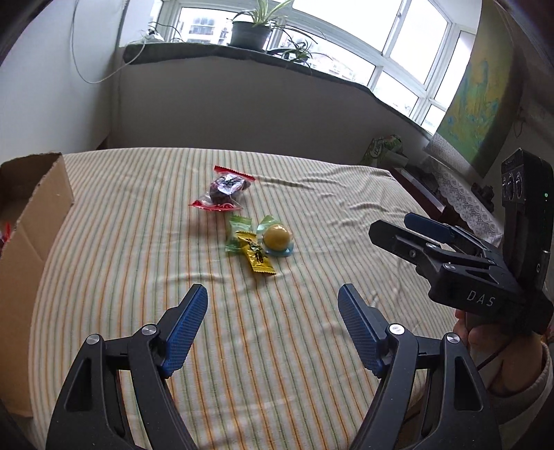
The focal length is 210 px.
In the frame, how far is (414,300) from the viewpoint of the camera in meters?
0.208

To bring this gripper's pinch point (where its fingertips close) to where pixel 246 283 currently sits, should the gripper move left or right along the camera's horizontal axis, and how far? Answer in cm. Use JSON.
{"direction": "left", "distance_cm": 2.2}

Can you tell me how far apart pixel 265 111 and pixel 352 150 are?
0.451m

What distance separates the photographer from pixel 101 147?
505mm

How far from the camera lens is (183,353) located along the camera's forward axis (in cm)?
7.3

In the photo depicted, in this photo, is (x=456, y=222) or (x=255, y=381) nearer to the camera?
(x=255, y=381)

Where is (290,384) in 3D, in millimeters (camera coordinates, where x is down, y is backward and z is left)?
(108, -121, -12)

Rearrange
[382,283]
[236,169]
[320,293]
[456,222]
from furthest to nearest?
[456,222], [236,169], [382,283], [320,293]

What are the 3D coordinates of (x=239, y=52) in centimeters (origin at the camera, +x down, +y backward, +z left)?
(-54.5, -47.9, 10.3)

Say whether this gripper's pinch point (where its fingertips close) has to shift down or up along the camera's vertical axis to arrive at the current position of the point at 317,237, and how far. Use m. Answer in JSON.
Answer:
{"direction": "up", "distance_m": 0.027}

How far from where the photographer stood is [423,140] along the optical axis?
90.8 cm

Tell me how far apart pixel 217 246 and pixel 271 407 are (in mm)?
143

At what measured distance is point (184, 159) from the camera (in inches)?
10.69

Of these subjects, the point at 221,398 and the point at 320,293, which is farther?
the point at 320,293

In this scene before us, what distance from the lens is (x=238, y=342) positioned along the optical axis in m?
0.135

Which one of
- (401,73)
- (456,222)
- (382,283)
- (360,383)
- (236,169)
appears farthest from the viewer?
(401,73)

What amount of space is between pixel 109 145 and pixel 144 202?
2.087ft

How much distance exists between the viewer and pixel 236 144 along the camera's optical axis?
2.339ft

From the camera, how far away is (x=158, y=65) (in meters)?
0.428

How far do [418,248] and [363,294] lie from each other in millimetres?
116

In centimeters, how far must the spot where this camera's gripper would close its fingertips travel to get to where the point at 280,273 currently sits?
6.0

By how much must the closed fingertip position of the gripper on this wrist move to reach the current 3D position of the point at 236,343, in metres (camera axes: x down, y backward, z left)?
(0.045, -0.003, 0.026)

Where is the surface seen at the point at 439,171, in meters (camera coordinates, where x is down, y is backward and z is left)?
(-0.349, -0.951, -0.988)

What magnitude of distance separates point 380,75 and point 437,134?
2.733 ft

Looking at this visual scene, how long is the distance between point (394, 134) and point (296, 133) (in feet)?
1.691

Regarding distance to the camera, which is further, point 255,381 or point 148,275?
point 148,275

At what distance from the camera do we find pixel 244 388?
111 millimetres
